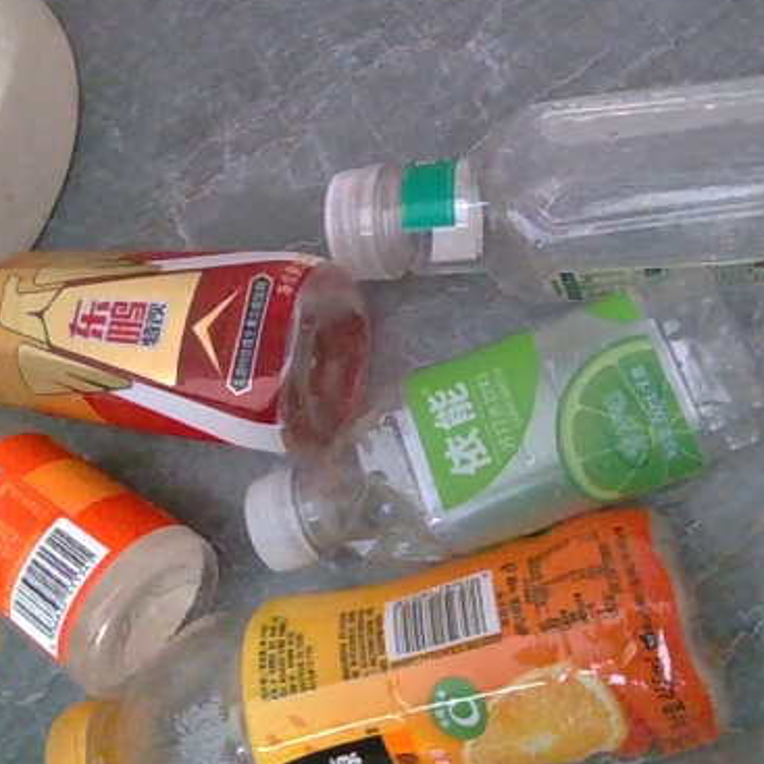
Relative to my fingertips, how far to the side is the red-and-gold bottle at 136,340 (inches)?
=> Left 3.3 inches.
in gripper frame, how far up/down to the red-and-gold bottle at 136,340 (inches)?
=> Down 2.2 inches.
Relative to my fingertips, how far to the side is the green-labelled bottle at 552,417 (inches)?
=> Right 1.7 inches.
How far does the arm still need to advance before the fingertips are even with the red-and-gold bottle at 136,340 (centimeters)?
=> 16.3 centimeters.
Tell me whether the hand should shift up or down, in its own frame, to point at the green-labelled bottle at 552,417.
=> Down.
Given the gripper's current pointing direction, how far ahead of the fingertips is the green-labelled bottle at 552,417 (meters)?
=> 0.121 meters.
